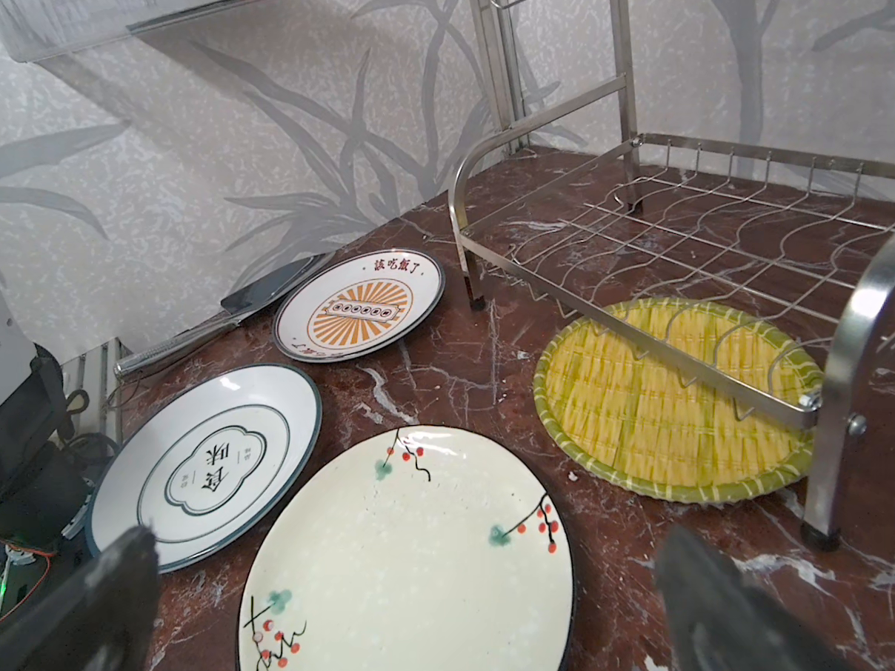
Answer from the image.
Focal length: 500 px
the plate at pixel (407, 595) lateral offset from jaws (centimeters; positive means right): 0.6
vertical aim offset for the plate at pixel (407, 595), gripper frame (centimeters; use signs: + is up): -20.7
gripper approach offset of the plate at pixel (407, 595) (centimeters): 11.9
